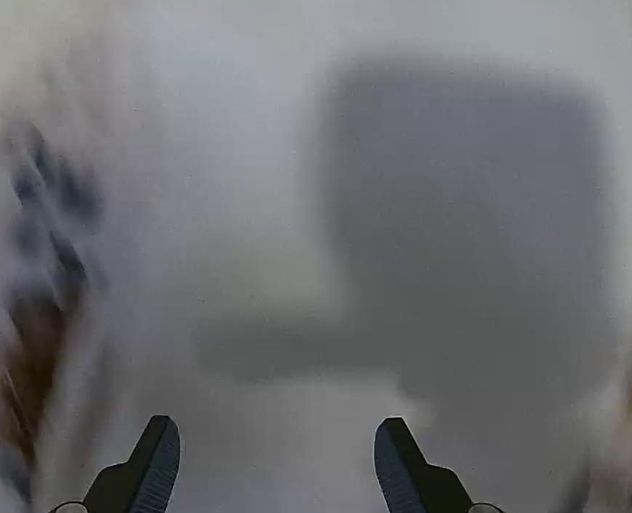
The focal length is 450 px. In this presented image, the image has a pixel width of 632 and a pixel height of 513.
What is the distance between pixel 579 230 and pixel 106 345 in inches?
7.95

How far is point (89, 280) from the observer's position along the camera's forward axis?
179 mm

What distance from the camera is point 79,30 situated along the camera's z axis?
0.600 feet

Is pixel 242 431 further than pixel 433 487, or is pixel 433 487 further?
pixel 242 431

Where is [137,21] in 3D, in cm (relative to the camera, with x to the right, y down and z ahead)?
(-8.0, -11.3, 17.8)

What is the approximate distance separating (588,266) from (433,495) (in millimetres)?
123

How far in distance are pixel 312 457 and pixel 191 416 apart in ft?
0.173

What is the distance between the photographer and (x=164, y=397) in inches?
6.80

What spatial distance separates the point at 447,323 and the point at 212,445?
0.349 ft

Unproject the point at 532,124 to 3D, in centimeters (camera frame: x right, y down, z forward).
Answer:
(8.5, -5.3, 15.6)

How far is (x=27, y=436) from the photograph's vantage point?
0.190m

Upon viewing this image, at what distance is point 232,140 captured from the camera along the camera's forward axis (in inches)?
6.65

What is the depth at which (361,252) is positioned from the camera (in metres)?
0.164

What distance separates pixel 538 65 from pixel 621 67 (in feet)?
0.146

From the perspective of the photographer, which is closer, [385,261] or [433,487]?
[433,487]

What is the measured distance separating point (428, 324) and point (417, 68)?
0.098 metres

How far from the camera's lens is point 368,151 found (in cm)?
16.4

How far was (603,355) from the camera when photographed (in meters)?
0.152

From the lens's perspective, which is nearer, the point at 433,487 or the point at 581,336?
the point at 433,487

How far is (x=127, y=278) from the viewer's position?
175 mm

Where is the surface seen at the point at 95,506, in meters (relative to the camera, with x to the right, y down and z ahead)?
(-0.041, 0.046, 0.067)
